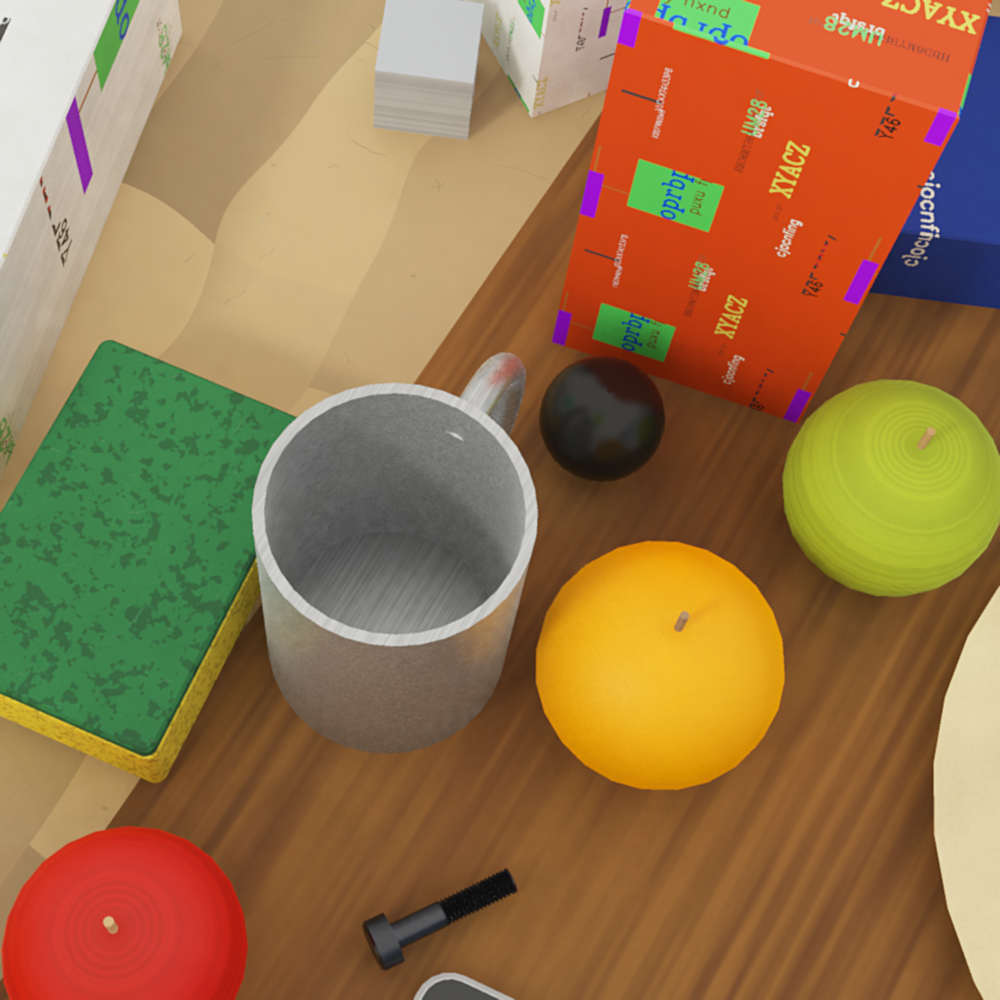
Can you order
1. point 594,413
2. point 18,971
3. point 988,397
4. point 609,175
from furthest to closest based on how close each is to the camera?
point 988,397 → point 594,413 → point 609,175 → point 18,971

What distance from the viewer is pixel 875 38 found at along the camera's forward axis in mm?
451

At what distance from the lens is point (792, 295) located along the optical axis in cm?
53.7

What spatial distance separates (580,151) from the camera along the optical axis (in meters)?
0.639

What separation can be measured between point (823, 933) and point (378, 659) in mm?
169

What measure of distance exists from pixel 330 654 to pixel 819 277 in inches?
7.01

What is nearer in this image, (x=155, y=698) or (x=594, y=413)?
(x=155, y=698)

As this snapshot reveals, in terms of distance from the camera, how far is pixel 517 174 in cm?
63.4

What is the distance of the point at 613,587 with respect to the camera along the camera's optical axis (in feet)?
1.675

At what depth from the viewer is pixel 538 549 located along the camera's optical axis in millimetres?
579

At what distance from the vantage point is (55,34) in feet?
1.814

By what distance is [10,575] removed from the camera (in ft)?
1.719

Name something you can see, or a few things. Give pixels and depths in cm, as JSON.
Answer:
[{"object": "ball", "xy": [602, 418], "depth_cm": 55.7}, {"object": "sponge", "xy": [131, 558], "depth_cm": 52.9}]

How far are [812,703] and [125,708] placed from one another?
0.686 ft

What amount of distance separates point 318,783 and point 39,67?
23.0 cm

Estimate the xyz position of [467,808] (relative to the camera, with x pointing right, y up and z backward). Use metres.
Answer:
(-0.010, -0.092, -0.545)

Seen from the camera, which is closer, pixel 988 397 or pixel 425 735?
pixel 425 735

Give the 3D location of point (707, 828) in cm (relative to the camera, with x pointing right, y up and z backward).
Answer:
(6.2, -9.9, -54.8)
